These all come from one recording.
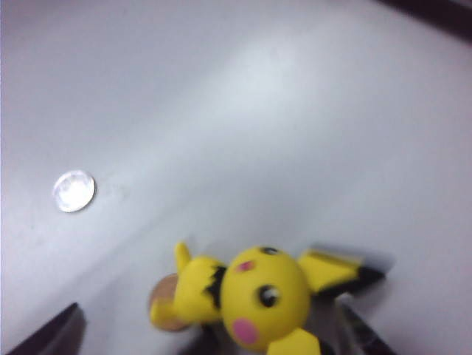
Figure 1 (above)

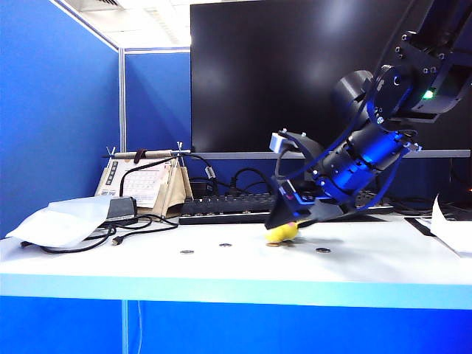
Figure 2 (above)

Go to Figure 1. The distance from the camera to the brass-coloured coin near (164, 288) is 129 millimeters.
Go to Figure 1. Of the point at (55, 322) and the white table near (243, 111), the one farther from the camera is the white table near (243, 111).
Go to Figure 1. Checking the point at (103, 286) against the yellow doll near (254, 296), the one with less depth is the yellow doll near (254, 296).
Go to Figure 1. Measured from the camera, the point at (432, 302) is 127 millimeters away.
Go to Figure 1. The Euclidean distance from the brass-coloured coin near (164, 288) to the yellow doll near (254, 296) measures 46 millimeters.
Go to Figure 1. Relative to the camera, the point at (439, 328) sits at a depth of 123 millimeters.
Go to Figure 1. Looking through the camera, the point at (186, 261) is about 132 millimeters away.
